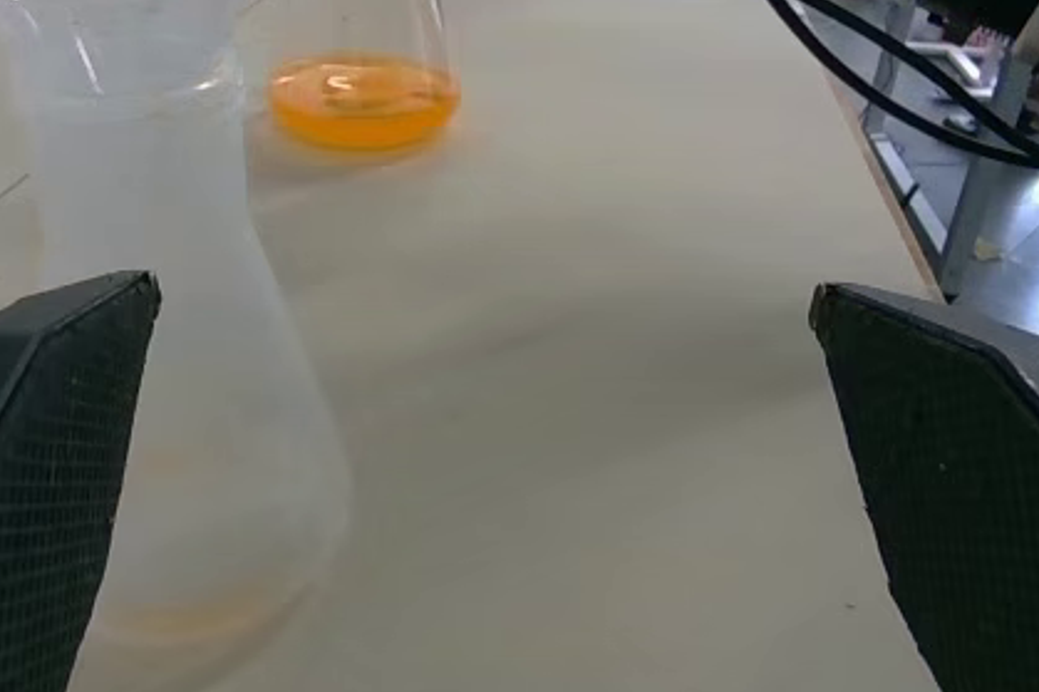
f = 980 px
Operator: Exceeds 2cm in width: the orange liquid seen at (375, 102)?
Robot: Yes.
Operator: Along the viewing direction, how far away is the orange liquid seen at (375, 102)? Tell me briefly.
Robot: I'd say 43.2cm.
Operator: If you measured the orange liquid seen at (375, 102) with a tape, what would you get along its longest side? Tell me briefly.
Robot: Around 8.7cm, longest side.
